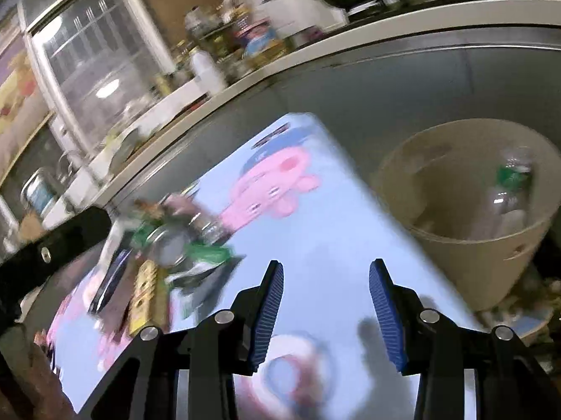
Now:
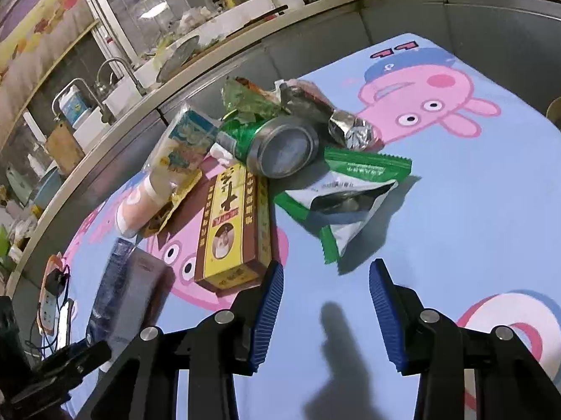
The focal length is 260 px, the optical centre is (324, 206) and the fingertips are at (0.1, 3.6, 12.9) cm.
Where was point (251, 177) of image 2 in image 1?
[156, 266]
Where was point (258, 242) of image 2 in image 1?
[157, 310]
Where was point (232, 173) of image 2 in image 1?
[146, 265]
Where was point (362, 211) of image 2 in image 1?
[198, 286]
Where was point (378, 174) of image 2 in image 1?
[214, 260]
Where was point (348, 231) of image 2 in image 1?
[192, 301]
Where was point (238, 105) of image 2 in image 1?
[142, 218]
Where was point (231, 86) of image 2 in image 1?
[134, 207]
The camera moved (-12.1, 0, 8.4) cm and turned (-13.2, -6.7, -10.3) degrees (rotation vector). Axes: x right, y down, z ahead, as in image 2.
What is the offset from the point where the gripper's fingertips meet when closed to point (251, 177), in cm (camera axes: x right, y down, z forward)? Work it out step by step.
Match in image 1: (156, 266)
Lens distortion: too large to triangulate
Depth ≈ 21.5 cm
Right of the camera ≈ -6.2 cm
Down from the camera ≈ -2.5 cm
From the fingertips = (right, down, depth) - fingertips = (-6.2, -2.5, 21.5) - (0.1, 3.6, 12.9) = (-6.3, -6.1, 8.6) cm
Between the fingers? no
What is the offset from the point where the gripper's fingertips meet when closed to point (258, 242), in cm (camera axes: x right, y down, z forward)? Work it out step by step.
Match in image 1: (157, 310)
Lens distortion: too large to triangulate
Depth ≈ 17.0 cm
Right of the camera = (x - centre x) * depth / focal length = (258 - 324) * 17.0 / 260 = -4.3 cm
Down from the camera = (y - centre y) * depth / focal length = (242 - 206) * 17.0 / 260 = 2.4 cm
From the fingertips = (right, down, depth) - fingertips = (-4.3, 2.4, 17.0) - (0.1, 3.6, 12.9) = (-4.4, -1.2, 4.1) cm
Between the fingers? no
